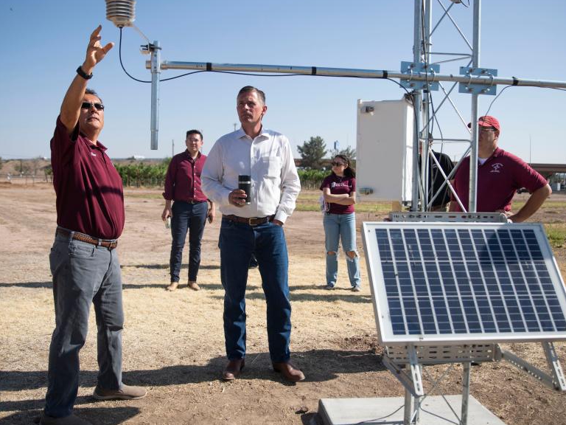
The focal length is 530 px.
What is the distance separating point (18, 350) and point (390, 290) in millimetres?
3908

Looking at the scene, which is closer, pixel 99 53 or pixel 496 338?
pixel 496 338

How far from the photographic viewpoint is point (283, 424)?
12.0ft

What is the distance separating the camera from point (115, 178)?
3724 mm

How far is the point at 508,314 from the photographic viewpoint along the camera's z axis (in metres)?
2.84

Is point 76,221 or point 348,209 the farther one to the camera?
point 348,209

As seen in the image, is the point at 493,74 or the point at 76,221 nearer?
the point at 76,221

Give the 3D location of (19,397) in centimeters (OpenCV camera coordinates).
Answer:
(-197, 139, 405)

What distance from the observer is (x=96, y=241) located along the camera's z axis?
3.53m

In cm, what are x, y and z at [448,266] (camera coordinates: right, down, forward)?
(96, 32, 304)

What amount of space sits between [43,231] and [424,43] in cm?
1375

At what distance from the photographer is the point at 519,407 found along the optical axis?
157 inches

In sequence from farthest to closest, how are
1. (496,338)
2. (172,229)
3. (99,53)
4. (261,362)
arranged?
(172,229)
(261,362)
(99,53)
(496,338)

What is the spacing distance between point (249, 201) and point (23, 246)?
10.3 meters

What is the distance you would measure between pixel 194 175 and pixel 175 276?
1512mm

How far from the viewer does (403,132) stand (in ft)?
19.3

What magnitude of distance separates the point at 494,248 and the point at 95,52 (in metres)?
2.67

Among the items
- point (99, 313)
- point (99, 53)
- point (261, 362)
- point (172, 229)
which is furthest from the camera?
point (172, 229)

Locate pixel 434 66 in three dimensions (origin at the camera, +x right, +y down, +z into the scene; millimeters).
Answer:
(1530, -1469, 5296)

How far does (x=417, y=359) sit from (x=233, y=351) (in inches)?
84.0

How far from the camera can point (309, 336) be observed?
18.8 ft

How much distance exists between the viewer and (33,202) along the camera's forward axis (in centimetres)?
2874

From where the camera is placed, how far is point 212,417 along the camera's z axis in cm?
374
